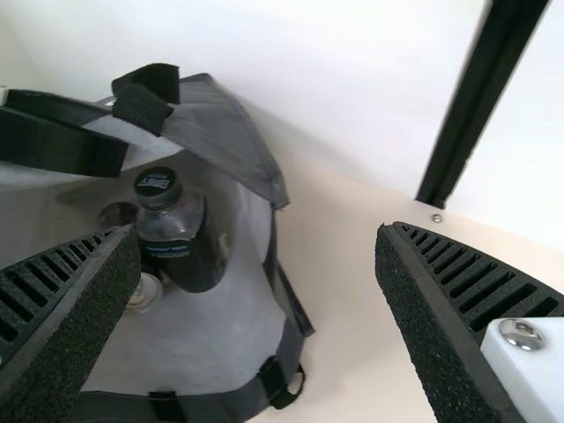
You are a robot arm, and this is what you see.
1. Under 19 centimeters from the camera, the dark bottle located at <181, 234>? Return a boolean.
False
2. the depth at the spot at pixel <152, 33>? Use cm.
51
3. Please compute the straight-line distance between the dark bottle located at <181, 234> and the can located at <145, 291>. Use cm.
8
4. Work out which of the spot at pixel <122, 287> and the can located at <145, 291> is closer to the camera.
spot at pixel <122, 287>
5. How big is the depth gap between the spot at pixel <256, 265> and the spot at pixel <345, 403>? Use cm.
10
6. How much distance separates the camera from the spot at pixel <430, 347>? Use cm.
8
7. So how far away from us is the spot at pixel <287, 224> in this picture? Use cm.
47
